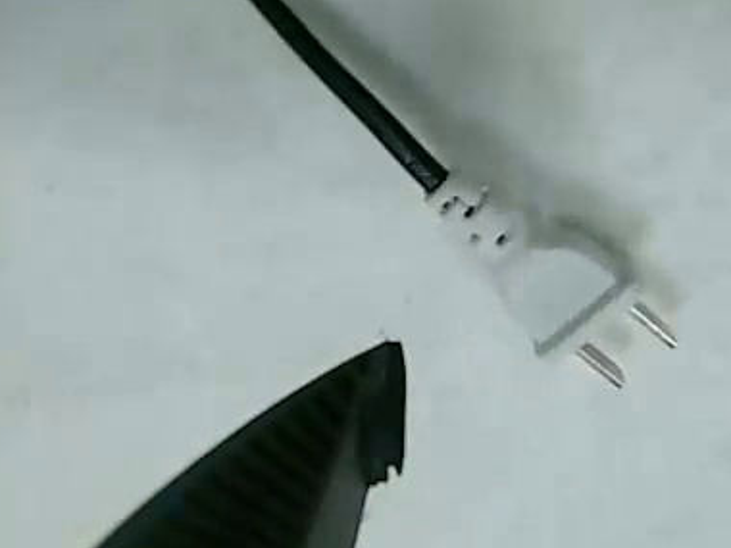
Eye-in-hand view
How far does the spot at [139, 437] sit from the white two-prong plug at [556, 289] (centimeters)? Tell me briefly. Close to 9.3 cm.
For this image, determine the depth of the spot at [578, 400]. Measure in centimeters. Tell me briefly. About 18.3 cm.
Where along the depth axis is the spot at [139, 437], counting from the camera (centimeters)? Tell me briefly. 19.1 cm from the camera.
